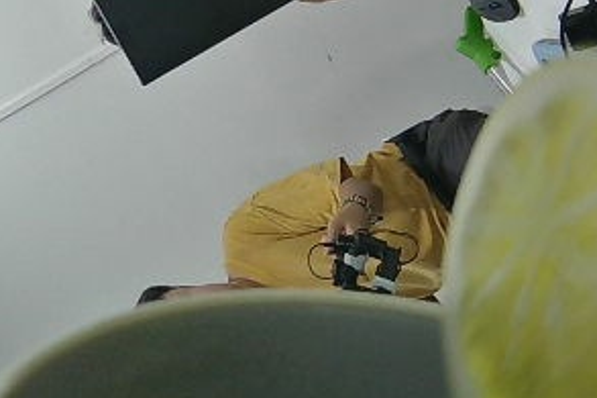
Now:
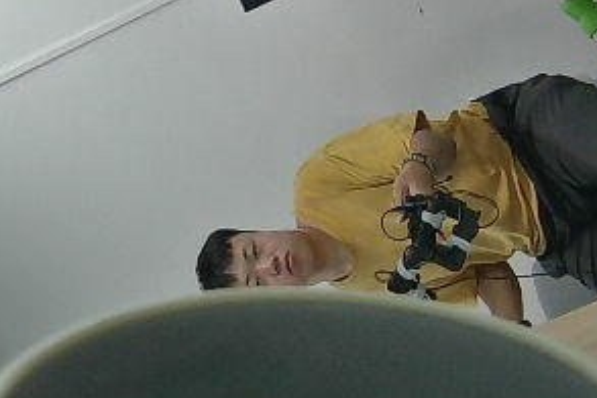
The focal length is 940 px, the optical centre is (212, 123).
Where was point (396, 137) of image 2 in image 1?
[322, 185]
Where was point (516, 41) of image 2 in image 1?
[422, 81]
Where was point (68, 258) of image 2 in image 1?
[2, 339]
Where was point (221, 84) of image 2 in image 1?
[141, 149]
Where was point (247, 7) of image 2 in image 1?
[148, 79]
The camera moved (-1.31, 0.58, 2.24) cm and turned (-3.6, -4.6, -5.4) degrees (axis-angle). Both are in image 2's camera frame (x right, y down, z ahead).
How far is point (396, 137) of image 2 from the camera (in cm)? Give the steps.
Match in image 1: (322, 185)
Lens distortion: small
With the camera's turn undone = (322, 185) rotated by (3.6, 4.6, 5.4) degrees = (395, 140)
Parallax in y = 140 − 137 = 3 px, too small to triangulate
Depth ≈ 212.6 cm
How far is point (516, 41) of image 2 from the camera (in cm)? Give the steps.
Match in image 1: (422, 81)
Lens distortion: small
With the camera's turn undone = (422, 81) rotated by (3.6, 4.6, 5.4) degrees = (510, 44)
Parallax in x = 510 − 516 = -6 px, too small to triangulate
Depth ≈ 279.7 cm
